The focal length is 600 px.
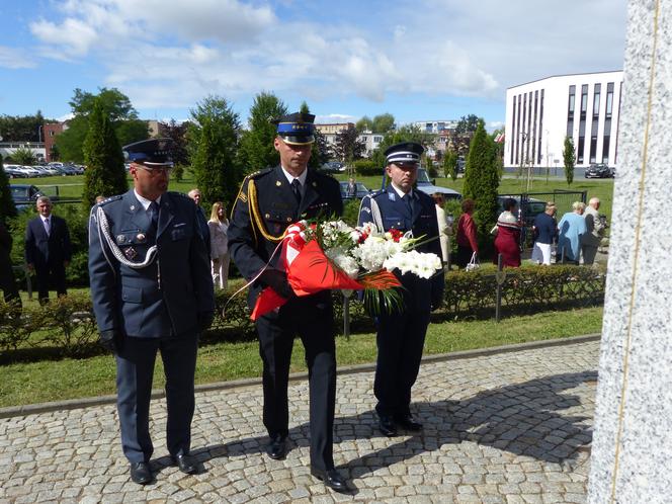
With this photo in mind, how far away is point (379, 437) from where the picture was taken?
463 centimetres

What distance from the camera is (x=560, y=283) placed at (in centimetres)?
925

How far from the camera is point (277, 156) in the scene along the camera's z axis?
17141mm

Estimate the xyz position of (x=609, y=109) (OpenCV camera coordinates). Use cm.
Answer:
(2965, -1540, 6475)

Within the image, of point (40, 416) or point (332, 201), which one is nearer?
point (332, 201)

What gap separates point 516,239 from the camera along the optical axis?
10.8 meters

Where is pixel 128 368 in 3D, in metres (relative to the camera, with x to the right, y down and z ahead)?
(-1.38, 0.77, 3.96)

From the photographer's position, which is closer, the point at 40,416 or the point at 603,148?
the point at 40,416

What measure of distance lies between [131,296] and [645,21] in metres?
3.20

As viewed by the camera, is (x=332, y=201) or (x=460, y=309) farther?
(x=460, y=309)

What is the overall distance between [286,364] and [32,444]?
2088 millimetres

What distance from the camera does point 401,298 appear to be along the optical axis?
4.12m

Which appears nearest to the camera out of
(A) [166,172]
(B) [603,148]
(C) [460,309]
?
(A) [166,172]

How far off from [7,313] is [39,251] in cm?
299

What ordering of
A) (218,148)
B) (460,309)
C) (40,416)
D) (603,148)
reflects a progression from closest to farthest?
(40,416), (460,309), (218,148), (603,148)

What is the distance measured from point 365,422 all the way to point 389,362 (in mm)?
615

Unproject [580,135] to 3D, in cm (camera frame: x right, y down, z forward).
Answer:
(2796, -1337, 6838)

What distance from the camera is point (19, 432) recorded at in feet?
15.7

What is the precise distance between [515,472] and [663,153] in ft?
9.53

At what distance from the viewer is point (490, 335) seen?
7.61 meters

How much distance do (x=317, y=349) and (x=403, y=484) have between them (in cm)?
105

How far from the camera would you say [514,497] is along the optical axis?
3789mm

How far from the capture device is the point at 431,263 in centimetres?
357
